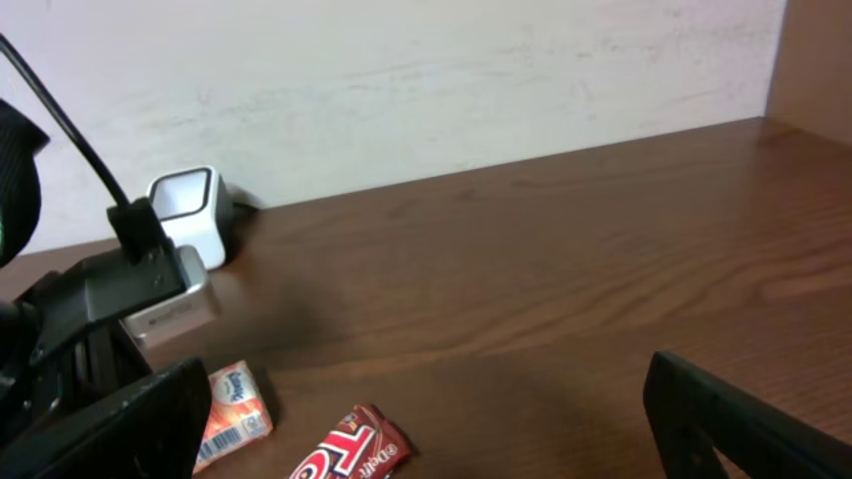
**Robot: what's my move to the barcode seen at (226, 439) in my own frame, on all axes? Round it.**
Left by 0.12 metres, then down by 0.16 metres, then forward by 0.12 metres

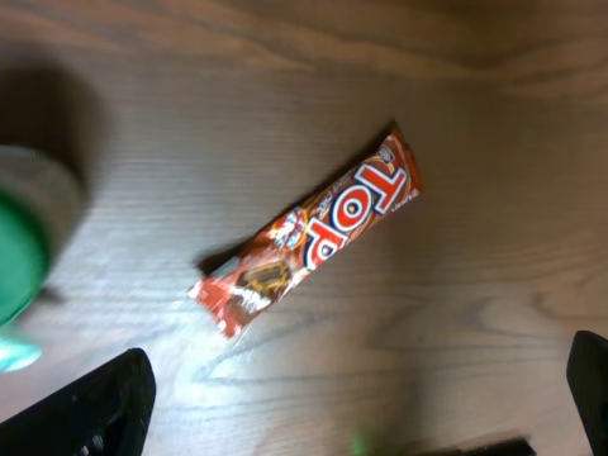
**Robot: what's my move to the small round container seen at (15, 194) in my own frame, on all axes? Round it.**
Left by 0.14 metres, then up by 0.01 metres, then forward by 0.09 metres

